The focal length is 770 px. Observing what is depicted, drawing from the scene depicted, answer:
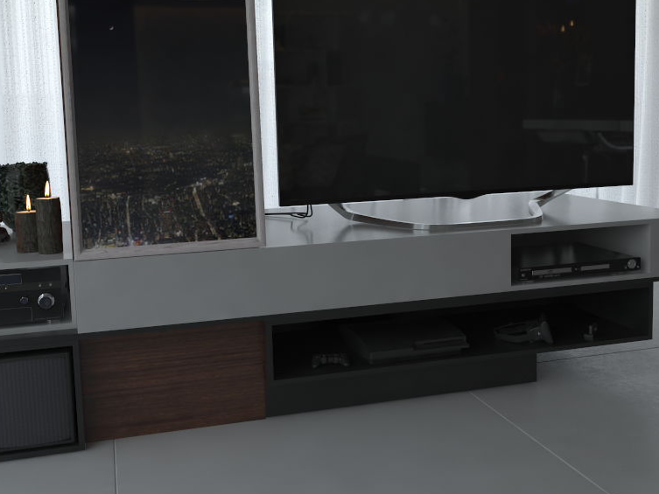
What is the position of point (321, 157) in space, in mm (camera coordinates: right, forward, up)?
(-24, 2316, 269)

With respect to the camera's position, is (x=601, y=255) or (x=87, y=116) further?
(x=601, y=255)

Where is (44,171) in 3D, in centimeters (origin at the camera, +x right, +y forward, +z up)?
(-94, 251, 25)

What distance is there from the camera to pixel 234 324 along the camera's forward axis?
2164 mm

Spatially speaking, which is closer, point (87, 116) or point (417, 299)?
point (87, 116)

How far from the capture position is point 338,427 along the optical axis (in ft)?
7.10

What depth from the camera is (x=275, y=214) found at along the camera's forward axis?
2.71 meters

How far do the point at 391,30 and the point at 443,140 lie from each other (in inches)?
14.9

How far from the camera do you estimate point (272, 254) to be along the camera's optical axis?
2107mm

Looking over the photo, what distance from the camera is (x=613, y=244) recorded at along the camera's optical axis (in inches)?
103

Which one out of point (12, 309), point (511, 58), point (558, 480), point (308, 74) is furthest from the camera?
point (511, 58)

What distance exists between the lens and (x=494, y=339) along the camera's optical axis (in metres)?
2.50

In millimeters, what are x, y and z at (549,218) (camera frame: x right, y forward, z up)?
(709, 2513, 95)

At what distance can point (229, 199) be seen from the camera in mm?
2071

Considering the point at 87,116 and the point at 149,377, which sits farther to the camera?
the point at 149,377

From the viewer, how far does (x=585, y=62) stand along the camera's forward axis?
2521mm

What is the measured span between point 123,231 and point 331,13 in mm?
884

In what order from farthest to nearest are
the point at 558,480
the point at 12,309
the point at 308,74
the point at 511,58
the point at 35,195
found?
1. the point at 511,58
2. the point at 308,74
3. the point at 35,195
4. the point at 12,309
5. the point at 558,480

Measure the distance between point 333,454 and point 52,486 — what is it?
0.68 m

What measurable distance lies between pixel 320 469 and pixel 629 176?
4.87 feet

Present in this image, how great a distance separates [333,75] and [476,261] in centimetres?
70

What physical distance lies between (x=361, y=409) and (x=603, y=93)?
4.28 ft

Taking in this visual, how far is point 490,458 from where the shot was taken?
1.96m
